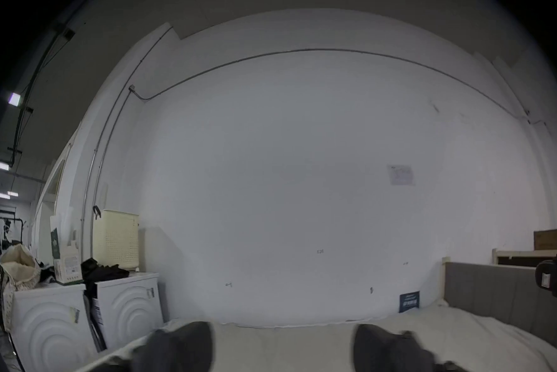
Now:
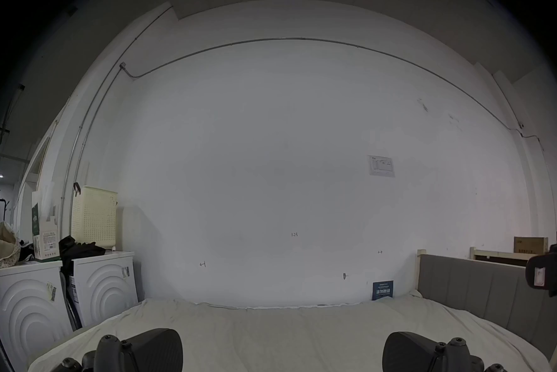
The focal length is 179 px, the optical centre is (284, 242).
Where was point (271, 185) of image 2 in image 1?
[293, 203]
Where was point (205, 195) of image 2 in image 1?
[227, 216]
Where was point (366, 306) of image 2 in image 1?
[392, 319]
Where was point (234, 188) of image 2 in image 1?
[256, 207]
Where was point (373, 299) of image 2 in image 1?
[400, 311]
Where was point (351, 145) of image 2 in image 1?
[369, 157]
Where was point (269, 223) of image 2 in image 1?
[294, 241]
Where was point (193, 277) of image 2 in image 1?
[219, 297]
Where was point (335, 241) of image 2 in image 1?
[361, 256]
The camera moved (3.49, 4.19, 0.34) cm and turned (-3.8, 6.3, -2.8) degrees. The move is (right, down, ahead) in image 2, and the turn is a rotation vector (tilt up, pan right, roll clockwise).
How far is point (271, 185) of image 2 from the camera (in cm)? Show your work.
Match in image 1: (293, 203)
Lens distortion: small
Without the rotation = (293, 203) rotated by (3.8, -6.3, 2.8) degrees = (276, 190)
Disparity in x = 276 − 271 = 5 px, too small to triangulate
Estimated depth ≈ 115.9 cm
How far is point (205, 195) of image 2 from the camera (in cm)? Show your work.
Match in image 1: (227, 216)
Lens distortion: too large to triangulate
Estimated depth ≈ 116.8 cm
